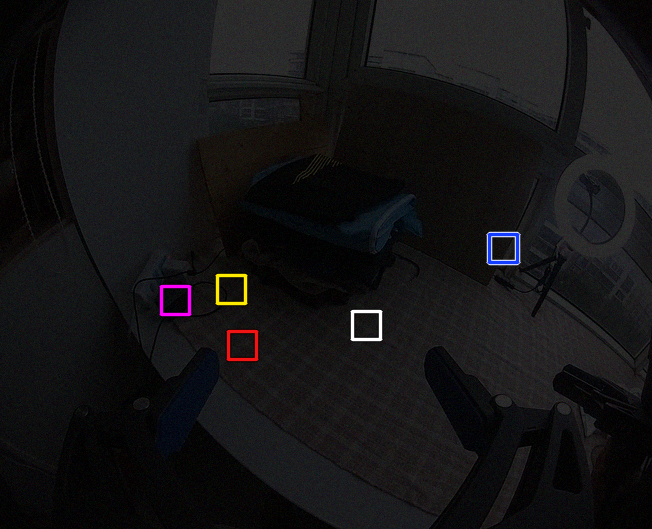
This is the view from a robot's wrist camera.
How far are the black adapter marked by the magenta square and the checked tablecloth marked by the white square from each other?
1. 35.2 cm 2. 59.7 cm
1

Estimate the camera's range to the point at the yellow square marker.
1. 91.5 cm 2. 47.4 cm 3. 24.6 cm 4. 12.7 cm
2

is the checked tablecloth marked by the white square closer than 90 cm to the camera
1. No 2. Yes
2

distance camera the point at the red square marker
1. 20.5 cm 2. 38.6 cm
2

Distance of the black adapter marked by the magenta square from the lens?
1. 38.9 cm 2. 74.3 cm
1

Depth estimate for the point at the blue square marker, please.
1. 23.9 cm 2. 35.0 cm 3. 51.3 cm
3

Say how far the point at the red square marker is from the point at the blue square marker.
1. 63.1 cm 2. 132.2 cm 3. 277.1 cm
1

